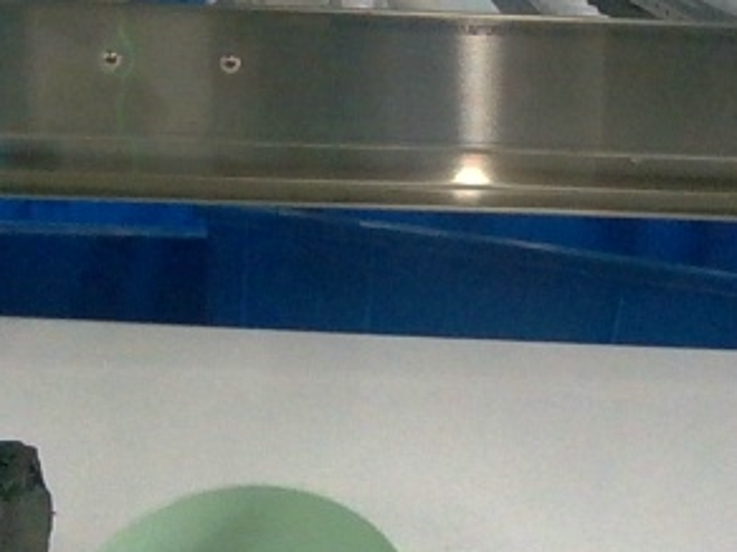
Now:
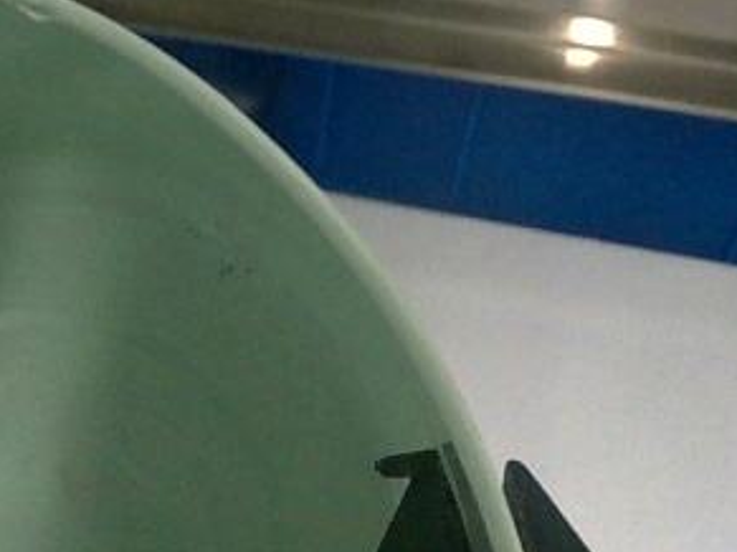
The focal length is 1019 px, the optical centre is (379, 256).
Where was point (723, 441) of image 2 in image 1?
[591, 450]
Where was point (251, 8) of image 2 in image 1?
[199, 171]
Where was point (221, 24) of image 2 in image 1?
[178, 186]
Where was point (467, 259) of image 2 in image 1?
[377, 360]
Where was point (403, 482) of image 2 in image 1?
on the gripper
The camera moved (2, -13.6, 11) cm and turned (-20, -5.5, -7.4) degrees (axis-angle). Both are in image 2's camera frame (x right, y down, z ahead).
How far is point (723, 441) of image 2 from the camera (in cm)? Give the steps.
In image 1: (591, 450)
Lens distortion: small
Corrected for the turn = (591, 450) rotated by (20, 5.5, 7.4) degrees = (689, 124)
Disparity in y = 124 - 441 = -317 px
Pixels from centre = 124 - 256 = -132 px
Depth = (focal length × move down - pixels from centre × move ahead) / disparity = (1019 × (-13.6) - (-132) × 11) / (-317) = (-13858.4 - (-1452)) / (-317) = -12406.4 / (-317) = 39.1 cm
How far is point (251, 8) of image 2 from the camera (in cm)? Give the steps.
In image 1: (199, 171)
Lens distortion: small
Corrected for the turn = (199, 171) rotated by (20, 5.5, 7.4) degrees = (324, -229)
Disparity in y = -229 - 8 = -237 px
Pixels from centre = -229 - 256 = -485 px
Depth = (focal length × move down - pixels from centre × move ahead) / disparity = (1019 × (-13.6) - (-485) × 11) / (-237) = (-13858.4 - (-5335)) / (-237) = -8523.4 / (-237) = 36.0 cm
